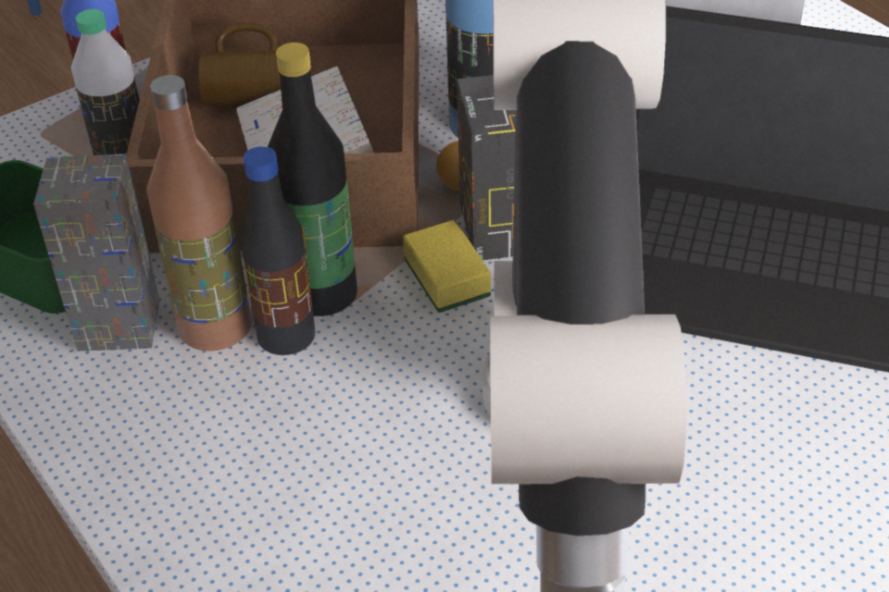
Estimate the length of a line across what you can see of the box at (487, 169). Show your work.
Physical size ≈ 19.5 cm
Endpoints: (485, 76), (489, 259)
Apparent size = √((489 − 485)² + (259 − 76)²) = 183 px
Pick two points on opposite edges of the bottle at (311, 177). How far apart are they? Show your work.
Physical size ≈ 6.4 cm
Endpoints: (280, 186), (345, 169)
Apparent size = √((345 − 280)² + (186 − 169)²) = 67 px
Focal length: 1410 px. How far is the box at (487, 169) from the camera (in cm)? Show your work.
Depth = focal length × physical size / apparent size = 1410 × 19.5 / 183 = 150.2 cm
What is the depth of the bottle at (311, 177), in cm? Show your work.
Depth = focal length × physical size / apparent size = 1410 × 6.4 / 67 = 134.7 cm
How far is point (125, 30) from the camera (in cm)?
340.3
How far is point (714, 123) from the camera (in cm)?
153.2
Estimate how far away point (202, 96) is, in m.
1.70
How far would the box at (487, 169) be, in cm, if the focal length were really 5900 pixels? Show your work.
Depth = focal length × physical size / apparent size = 5900 × 19.5 / 183 = 628.7 cm
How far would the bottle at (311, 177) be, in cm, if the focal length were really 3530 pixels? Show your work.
Depth = focal length × physical size / apparent size = 3530 × 6.4 / 67 = 337.2 cm
